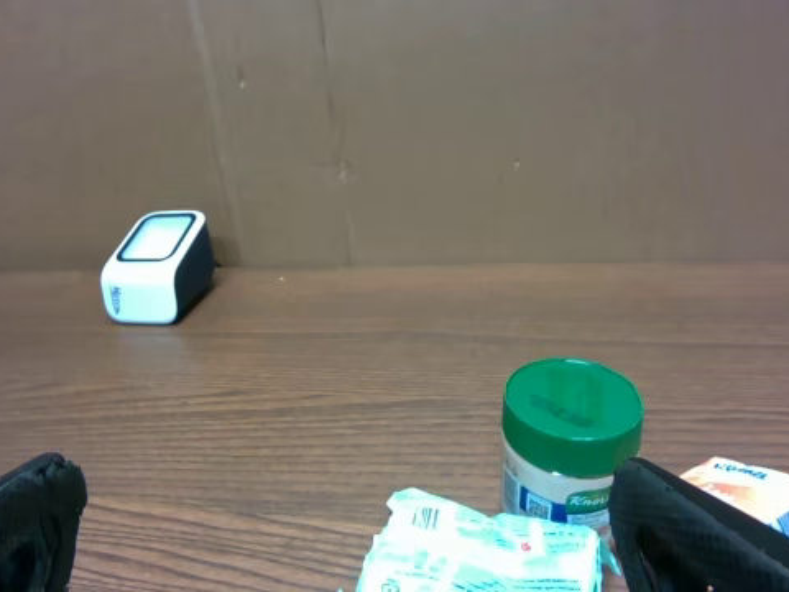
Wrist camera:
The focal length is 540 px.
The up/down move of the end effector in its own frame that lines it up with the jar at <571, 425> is 8.6 centimeters down.
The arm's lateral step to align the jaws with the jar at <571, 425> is 9.8 centimeters to the right.
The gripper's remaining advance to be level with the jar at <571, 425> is 12.7 centimeters.
